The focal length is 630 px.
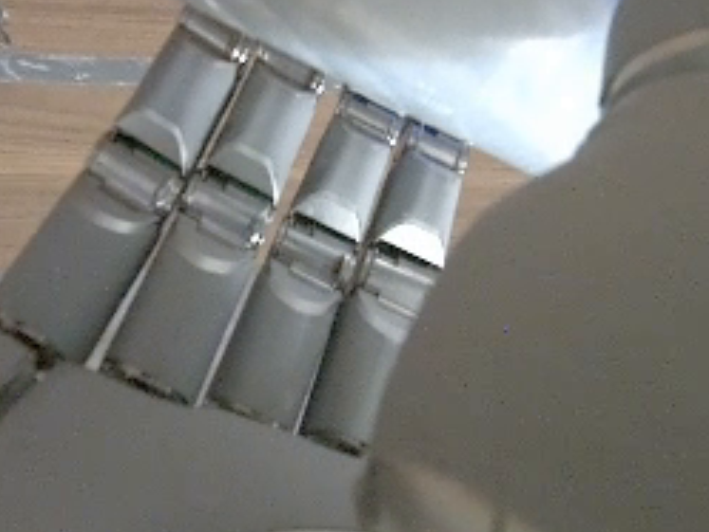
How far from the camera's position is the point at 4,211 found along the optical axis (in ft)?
1.15

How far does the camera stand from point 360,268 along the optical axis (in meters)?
0.12

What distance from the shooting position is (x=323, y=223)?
11.5 cm

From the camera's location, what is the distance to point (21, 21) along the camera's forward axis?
210 millimetres

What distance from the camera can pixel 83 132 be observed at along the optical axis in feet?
0.93

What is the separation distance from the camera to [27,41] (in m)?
0.22

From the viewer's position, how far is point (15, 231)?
379 millimetres
